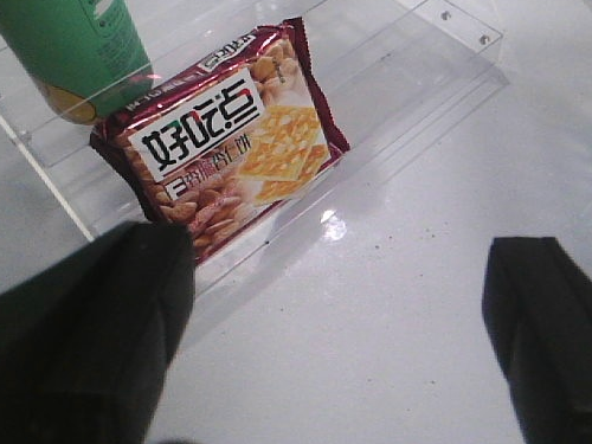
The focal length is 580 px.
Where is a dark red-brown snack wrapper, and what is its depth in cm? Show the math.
Pixel: (226, 141)
Edges: (139, 200), (314, 82)
Size in the image = sqrt((314 - 139)^2 + (200 - 82)^2) = 211 px
Physical size ≈ 13.4 cm
Depth = focal length * physical size / size in the image = 580 * 13.4 / 211 = 36.8 cm
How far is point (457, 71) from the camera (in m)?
0.51
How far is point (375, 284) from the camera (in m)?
0.39
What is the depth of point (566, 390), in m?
0.07
